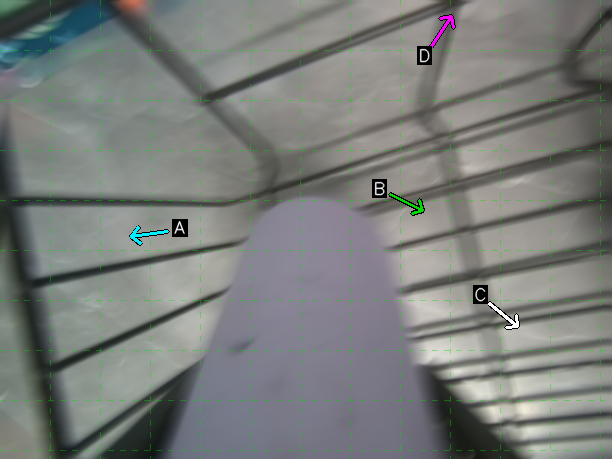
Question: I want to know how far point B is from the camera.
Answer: 16.3 cm.

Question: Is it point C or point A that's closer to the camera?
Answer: Point C.

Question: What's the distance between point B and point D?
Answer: 9.3 cm.

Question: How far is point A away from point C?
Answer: 28.2 cm.

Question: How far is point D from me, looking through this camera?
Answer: 10.4 cm.

